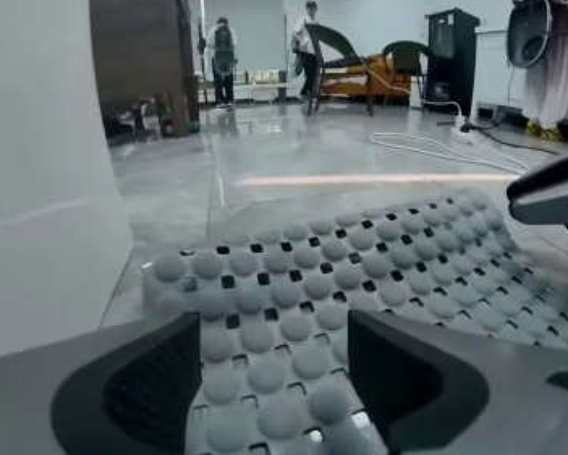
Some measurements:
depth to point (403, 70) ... 2.003m
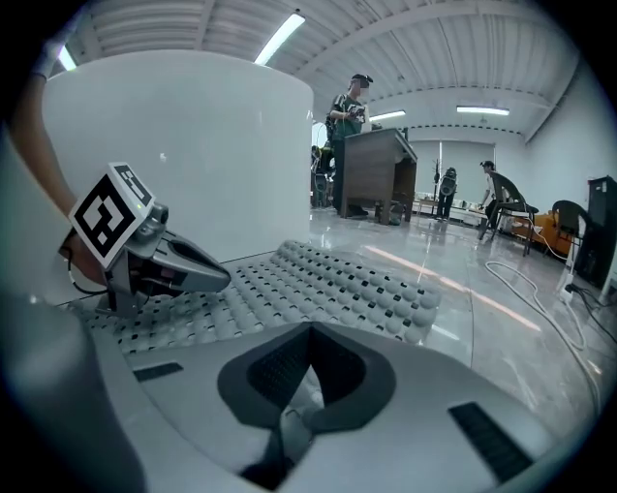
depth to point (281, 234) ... 0.447m
